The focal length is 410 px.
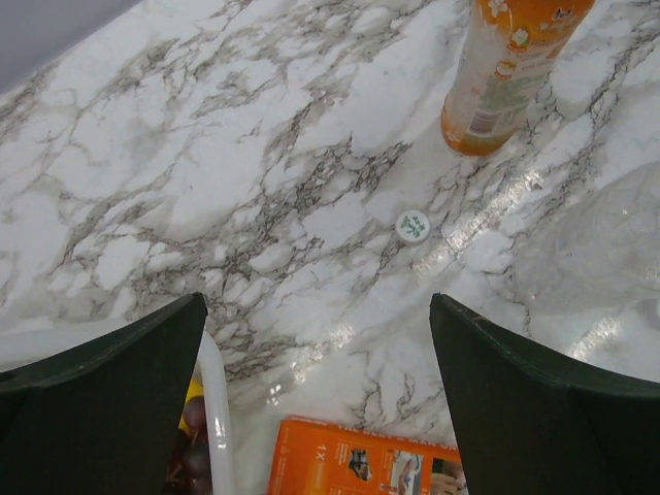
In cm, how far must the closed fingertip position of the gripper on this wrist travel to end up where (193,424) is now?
16.0

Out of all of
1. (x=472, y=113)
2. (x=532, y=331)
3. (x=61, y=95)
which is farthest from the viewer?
(x=61, y=95)

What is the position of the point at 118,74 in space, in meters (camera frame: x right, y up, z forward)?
(-0.231, 0.191, 0.430)

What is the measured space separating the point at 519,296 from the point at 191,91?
373mm

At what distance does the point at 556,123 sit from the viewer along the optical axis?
0.368m

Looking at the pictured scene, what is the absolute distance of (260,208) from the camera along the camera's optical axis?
0.377 m

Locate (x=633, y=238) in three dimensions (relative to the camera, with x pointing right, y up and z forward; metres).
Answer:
(0.134, 0.006, 0.178)

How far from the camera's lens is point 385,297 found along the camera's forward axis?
0.346 m

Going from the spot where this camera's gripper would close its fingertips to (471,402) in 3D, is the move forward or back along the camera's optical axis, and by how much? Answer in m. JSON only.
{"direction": "back", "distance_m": 0.043}

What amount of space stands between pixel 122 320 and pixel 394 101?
0.326 metres

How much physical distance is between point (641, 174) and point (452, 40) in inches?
10.88

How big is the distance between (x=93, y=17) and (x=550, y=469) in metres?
0.565

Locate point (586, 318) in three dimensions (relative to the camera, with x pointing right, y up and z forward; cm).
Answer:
(20.6, -5.4, 32.6)

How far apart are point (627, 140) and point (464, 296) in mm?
206

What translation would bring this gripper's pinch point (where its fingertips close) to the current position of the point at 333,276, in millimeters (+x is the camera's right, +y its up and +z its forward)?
(7, -3, 205)

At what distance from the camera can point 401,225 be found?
347 mm

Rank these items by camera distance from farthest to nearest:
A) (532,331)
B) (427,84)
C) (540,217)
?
(427,84) > (540,217) > (532,331)

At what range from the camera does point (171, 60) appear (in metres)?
0.427

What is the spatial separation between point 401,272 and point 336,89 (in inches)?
7.63

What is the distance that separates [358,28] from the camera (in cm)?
41.3

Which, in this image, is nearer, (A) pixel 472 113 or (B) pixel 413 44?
(A) pixel 472 113

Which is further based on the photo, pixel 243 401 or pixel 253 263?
pixel 253 263

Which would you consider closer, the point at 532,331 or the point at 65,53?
the point at 532,331

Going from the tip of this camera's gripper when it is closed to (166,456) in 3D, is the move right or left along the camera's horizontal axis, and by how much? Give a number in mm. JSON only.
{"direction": "left", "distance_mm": 42}

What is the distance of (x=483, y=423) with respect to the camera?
0.323 ft

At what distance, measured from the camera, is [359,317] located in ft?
1.130

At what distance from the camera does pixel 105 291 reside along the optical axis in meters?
0.372
